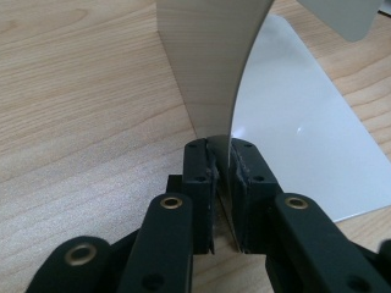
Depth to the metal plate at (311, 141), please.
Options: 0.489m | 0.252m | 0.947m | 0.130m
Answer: 0.130m
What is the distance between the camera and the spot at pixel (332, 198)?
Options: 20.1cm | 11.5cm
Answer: 11.5cm
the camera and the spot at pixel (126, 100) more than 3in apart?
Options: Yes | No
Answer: Yes
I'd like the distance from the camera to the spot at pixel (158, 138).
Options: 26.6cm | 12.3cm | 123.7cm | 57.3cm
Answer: 12.3cm
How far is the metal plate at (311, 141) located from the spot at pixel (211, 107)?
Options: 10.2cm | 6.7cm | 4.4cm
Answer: 6.7cm
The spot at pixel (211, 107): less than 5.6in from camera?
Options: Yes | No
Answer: Yes
